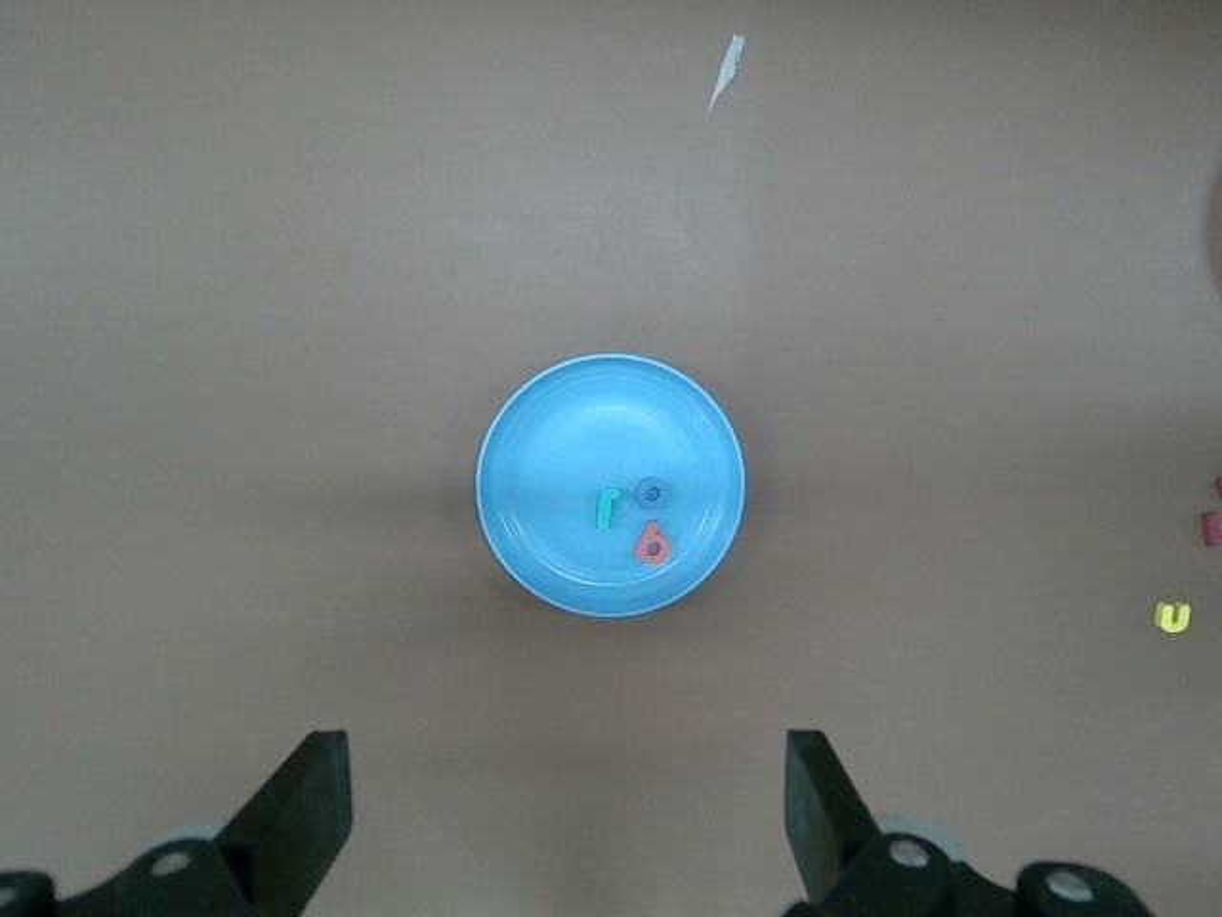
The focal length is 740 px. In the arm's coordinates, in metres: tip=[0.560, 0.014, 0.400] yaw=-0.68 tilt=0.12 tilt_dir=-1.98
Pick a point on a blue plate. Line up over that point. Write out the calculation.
Blue plate: at (554, 440)
Spot straight below the gripper: (586, 442)
Error right in the image ≈ -0.024 m
Error up in the image ≈ 0.003 m
Image right, in the arm's axes = (cos(yaw), sin(yaw)) = (cos(-0.68), sin(-0.68)) = (0.778, -0.629)
Image up, in the arm's axes = (-sin(yaw), cos(yaw)) = (0.629, 0.778)
Move = error right * image right + error up * image up = -0.024 * (0.778, -0.629) + 0.003 * (0.629, 0.778) = (-0.017, 0.017) m
New position = tip + move = (0.560, 0.014) + (-0.017, 0.017) = (0.543, 0.031) m
Distance to move = sqrt((-0.017)^2 + 0.017^2) = 0.024 m
Already lined up (within 0.02 m)? 0.024 >= 0.02, so no
